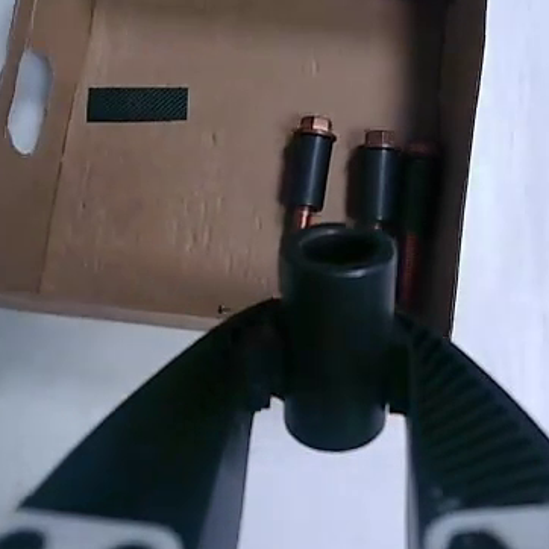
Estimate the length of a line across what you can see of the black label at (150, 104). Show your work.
Real size ≈ 4.8 cm
Endpoints: (87, 104), (187, 104)
Size in pixels = 187 − 87 = 100 px
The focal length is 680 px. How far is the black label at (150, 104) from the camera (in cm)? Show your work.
Depth = focal length × real size / size in pixels = 680 × 4.8 / 100 = 32.6 cm
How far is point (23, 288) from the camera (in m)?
0.300
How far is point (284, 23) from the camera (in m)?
0.335
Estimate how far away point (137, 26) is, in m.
0.335
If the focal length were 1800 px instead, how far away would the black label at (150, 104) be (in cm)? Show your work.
Depth = focal length × real size / size in pixels = 1800 × 4.8 / 100 = 86.4 cm
